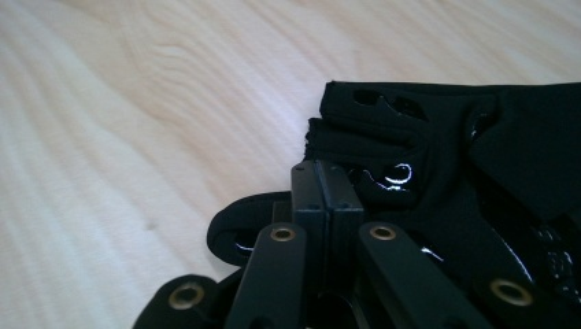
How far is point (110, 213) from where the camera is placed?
0.381 ft

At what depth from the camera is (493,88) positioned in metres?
0.13

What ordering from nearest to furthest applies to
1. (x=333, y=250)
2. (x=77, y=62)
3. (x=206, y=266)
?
1. (x=333, y=250)
2. (x=206, y=266)
3. (x=77, y=62)

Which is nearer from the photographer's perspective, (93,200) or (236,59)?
(93,200)

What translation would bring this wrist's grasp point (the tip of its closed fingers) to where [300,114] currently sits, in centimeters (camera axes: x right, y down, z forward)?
(-0.4, -2.9, 2.2)

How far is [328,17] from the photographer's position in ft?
0.53

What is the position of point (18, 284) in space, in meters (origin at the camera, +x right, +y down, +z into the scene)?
(-0.096, 0.043, 0.105)

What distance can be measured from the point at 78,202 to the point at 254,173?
0.07 m

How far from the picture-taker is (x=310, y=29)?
0.16 meters

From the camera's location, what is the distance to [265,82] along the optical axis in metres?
0.14

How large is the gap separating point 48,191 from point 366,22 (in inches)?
6.65

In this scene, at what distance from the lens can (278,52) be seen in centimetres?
15.1

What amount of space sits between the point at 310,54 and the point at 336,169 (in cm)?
8.0

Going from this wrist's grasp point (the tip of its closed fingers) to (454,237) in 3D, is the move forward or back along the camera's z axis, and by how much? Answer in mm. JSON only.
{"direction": "back", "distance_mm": 21}

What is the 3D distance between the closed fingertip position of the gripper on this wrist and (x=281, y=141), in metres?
0.03

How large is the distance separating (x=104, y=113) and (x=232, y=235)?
0.09 meters

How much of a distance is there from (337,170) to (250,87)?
7.1cm

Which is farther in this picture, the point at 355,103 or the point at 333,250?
the point at 355,103

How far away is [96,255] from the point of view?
0.358 feet

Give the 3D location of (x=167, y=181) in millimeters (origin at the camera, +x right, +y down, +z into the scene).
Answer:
(-50, 7, 122)

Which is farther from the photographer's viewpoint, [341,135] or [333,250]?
[341,135]

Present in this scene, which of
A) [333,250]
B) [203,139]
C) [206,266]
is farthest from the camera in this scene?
[203,139]

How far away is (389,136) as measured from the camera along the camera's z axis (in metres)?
0.11

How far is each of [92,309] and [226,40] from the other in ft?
0.43

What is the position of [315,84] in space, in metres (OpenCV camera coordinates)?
(0.012, -0.038, 0.142)

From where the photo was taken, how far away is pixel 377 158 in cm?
10.3

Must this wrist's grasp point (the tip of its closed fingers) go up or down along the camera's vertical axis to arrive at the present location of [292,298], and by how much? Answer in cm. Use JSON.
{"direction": "down", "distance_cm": 1.6}
